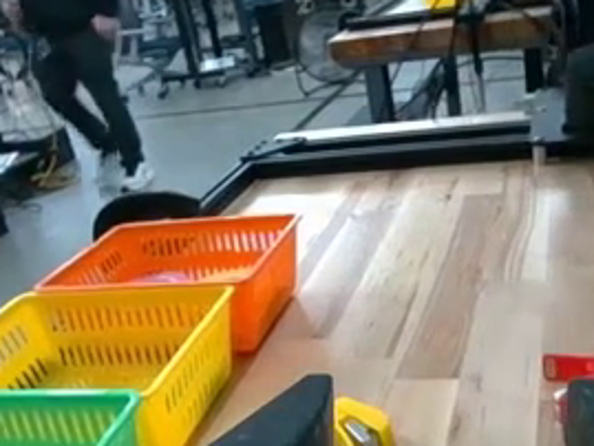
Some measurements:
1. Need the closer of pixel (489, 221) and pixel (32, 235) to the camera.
pixel (489, 221)
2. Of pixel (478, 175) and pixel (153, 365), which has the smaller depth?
pixel (153, 365)
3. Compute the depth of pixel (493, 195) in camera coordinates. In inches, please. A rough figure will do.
25
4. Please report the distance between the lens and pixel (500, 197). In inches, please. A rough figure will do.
25
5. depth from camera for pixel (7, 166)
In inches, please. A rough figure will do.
169
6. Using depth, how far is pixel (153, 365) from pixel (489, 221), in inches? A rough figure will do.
12
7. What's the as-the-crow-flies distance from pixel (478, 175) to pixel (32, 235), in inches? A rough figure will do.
131
